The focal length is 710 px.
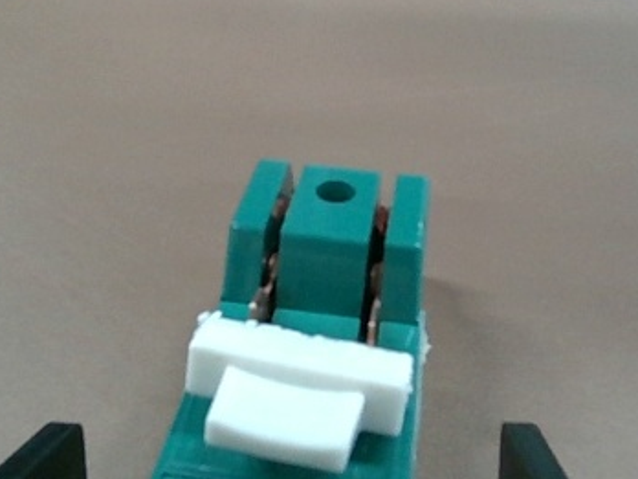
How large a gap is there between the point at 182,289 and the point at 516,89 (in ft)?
0.597

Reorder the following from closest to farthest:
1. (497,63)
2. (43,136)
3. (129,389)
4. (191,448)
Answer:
(191,448), (129,389), (43,136), (497,63)

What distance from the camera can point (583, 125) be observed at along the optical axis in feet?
0.931

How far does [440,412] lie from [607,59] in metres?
0.236

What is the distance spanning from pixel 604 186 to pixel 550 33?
142 mm

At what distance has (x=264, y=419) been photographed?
4.59 inches

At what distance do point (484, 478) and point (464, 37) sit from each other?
0.254m

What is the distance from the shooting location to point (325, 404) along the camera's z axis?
11.9 cm

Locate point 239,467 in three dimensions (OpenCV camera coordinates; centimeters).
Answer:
(-1.4, 3.9, 12.4)

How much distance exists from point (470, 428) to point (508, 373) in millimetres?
21

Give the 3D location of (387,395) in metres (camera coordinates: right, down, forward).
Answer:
(0.012, 0.026, 0.121)

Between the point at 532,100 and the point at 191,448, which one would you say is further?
the point at 532,100

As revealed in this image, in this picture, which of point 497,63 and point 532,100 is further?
point 497,63

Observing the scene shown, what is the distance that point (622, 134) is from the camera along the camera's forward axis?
279mm

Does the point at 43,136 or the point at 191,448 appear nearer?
the point at 191,448

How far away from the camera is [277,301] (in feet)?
0.497

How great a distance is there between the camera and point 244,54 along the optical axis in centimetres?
33.3

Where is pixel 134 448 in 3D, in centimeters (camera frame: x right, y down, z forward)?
(-4.1, 4.7, 16.3)

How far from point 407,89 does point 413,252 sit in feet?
0.578

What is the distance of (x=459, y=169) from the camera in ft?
0.843

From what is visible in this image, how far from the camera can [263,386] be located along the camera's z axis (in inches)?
4.79

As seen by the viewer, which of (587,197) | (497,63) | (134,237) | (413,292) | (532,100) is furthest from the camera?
(497,63)

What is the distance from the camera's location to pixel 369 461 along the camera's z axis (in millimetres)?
125
